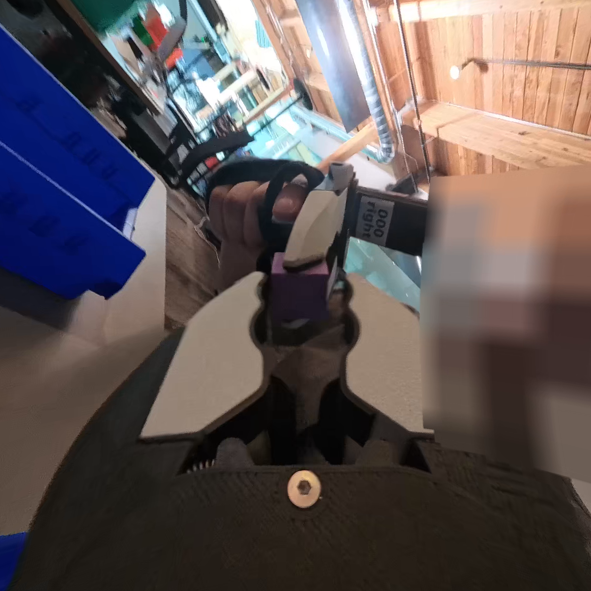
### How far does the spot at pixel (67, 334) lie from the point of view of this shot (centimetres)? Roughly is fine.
about 27 cm

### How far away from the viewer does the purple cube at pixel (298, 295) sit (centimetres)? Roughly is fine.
about 13 cm

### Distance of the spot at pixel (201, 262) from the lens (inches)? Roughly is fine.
about 105 in

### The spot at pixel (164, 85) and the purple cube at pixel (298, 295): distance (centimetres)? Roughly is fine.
about 284 cm

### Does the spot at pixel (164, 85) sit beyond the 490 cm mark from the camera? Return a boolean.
false

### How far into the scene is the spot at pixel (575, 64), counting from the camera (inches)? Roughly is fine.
about 83 in

